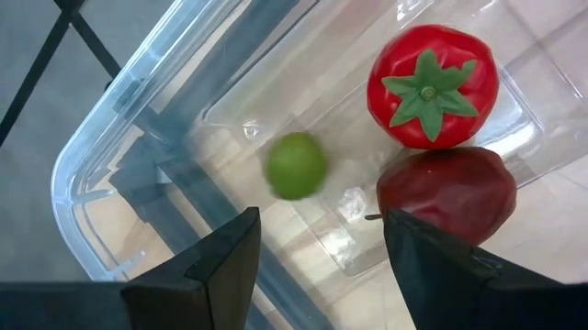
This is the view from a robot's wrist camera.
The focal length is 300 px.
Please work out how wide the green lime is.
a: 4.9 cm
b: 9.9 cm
a
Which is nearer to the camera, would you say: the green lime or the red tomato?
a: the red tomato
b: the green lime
a
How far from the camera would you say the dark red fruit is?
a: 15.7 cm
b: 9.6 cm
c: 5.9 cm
a
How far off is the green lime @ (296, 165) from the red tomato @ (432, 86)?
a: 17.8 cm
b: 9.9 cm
b
